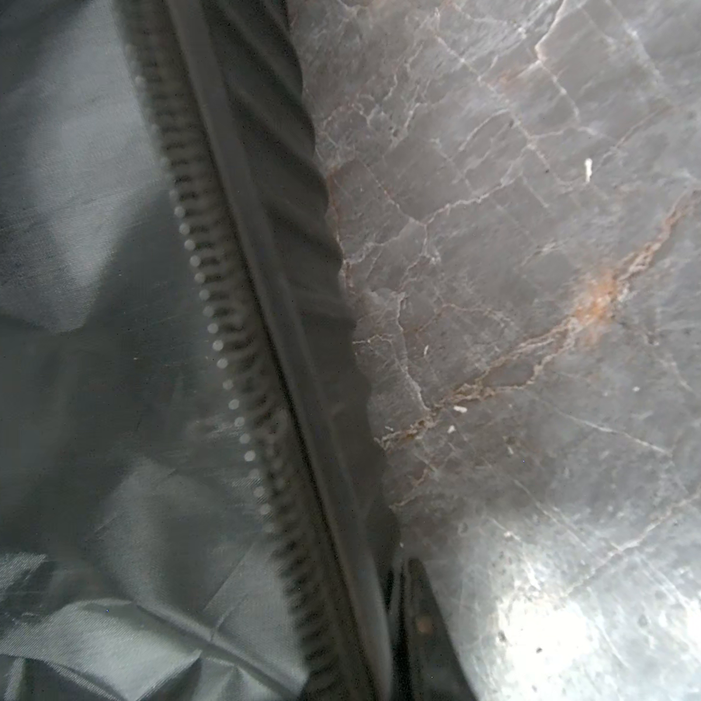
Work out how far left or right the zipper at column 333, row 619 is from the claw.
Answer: 1.0 cm left
